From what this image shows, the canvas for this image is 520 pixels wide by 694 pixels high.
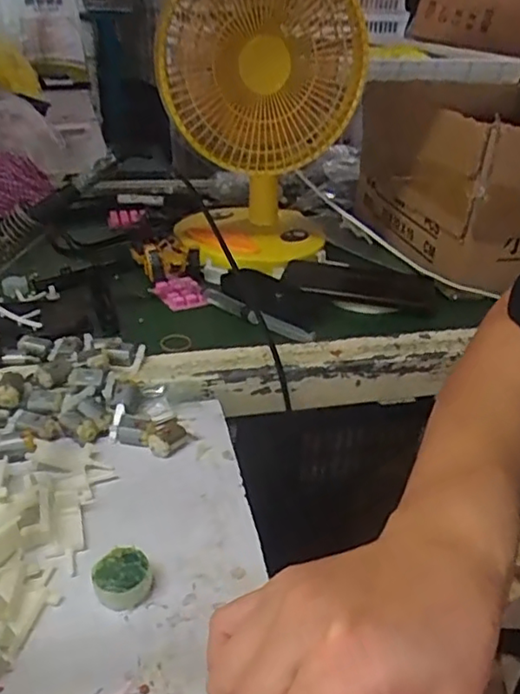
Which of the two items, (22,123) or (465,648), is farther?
(22,123)

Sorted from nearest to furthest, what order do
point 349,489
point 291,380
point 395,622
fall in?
point 395,622 → point 291,380 → point 349,489

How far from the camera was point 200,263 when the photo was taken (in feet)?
2.396

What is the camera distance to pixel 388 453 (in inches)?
40.23

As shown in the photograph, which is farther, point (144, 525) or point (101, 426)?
point (101, 426)

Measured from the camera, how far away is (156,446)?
46.0 cm

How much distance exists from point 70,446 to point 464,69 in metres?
1.325

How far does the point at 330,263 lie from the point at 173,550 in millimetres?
463

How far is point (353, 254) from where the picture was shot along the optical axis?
79.1 cm

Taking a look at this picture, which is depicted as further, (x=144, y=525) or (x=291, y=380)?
(x=291, y=380)

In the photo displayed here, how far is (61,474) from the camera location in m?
0.434

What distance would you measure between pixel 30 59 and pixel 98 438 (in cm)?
170.4

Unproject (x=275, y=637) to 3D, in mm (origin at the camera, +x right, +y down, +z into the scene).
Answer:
(6, 105, 220)

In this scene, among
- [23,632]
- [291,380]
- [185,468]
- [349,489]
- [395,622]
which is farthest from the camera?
[349,489]

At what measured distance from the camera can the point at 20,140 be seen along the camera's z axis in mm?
1100

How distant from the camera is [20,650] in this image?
325 millimetres

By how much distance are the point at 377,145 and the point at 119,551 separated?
0.706m

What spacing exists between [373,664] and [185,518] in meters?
0.230

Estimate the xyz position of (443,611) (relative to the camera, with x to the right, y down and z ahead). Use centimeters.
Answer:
(6.7, 9.6, 22.1)

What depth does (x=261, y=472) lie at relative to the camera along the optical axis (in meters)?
1.033

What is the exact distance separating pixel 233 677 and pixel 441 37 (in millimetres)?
1769

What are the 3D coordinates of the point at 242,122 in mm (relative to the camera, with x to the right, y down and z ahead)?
(-19, -240, 696)

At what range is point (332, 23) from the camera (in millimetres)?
680
